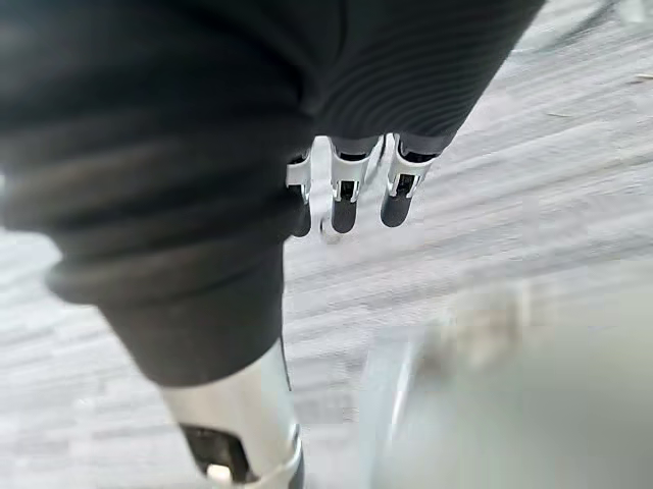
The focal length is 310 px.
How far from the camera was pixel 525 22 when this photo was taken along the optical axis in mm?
66

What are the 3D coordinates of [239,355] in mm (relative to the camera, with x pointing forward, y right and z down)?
(64, -16, 21)

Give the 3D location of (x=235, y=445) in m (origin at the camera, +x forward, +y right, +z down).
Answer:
(0.069, -0.019, 0.042)

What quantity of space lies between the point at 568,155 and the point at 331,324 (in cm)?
51.6

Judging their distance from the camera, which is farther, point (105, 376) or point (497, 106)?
point (105, 376)

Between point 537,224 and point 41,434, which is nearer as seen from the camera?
point 537,224

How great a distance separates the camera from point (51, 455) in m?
0.761

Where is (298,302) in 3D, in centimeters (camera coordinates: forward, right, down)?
(63.8, -4.1, 9.5)

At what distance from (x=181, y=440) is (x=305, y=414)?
289 millimetres

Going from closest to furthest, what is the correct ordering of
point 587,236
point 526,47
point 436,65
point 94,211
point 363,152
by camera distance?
point 94,211 → point 436,65 → point 363,152 → point 587,236 → point 526,47

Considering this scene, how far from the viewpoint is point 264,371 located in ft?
0.229

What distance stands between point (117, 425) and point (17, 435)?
0.379 meters

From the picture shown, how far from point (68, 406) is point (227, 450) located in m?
0.989

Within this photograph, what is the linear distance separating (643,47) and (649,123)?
0.159 meters

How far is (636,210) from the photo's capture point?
18.66 inches

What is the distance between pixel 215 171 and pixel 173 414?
5.6 centimetres

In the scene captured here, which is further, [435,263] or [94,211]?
[435,263]

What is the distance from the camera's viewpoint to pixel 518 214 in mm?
540

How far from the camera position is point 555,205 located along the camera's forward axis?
521 mm

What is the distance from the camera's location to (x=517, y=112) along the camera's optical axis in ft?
1.920

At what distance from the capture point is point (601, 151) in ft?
1.697

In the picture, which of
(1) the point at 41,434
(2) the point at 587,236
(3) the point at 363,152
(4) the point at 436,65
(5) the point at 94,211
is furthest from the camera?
(1) the point at 41,434

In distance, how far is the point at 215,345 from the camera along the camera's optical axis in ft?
0.200
